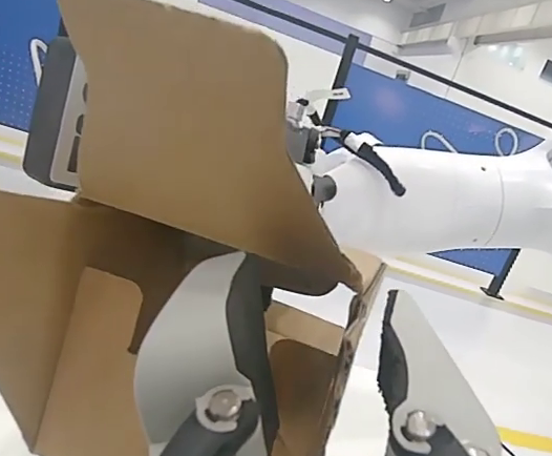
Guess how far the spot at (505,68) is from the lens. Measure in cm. 581.8
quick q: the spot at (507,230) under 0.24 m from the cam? Nope.
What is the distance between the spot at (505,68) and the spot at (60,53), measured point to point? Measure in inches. 254.2
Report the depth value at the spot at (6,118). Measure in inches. 119.1
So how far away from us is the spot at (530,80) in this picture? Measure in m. 5.679
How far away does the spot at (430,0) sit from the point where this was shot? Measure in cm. 643.7
